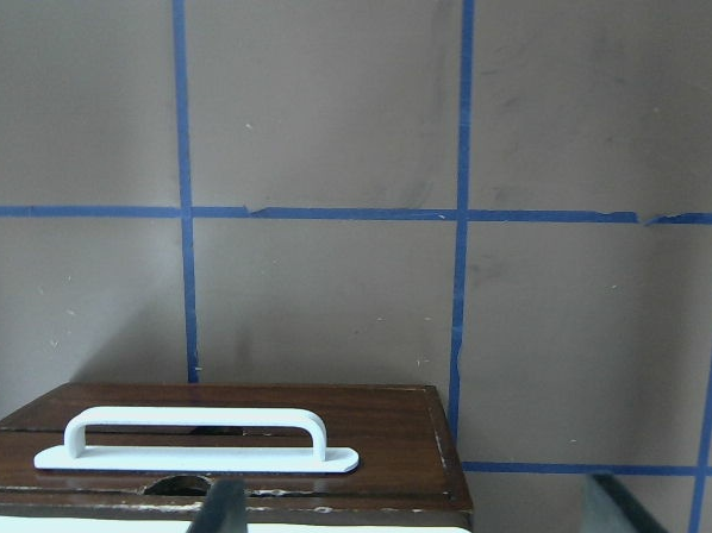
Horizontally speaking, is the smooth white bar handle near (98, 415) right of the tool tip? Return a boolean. false
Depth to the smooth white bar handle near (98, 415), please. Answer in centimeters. It's about 35.0 cm away.
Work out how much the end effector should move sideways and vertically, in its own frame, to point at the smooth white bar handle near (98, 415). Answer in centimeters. Move 18.5 cm to the left and 4.2 cm down.
